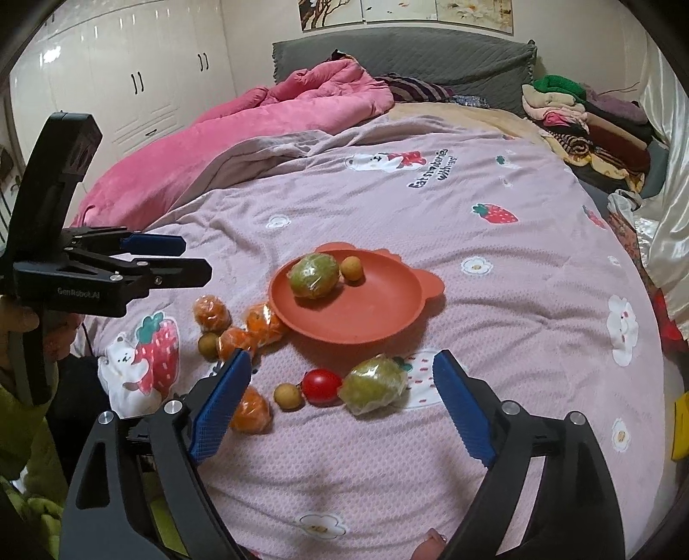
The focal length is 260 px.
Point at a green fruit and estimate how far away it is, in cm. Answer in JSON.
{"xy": [314, 277], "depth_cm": 25.4}
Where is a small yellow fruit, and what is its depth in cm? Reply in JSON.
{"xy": [352, 271], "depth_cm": 28.0}
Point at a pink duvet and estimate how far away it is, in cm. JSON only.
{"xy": [331, 98], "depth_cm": 73.5}
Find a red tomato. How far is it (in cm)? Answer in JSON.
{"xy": [319, 386], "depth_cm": 19.8}
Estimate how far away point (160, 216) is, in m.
0.427
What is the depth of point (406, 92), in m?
1.250
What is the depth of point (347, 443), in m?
0.170
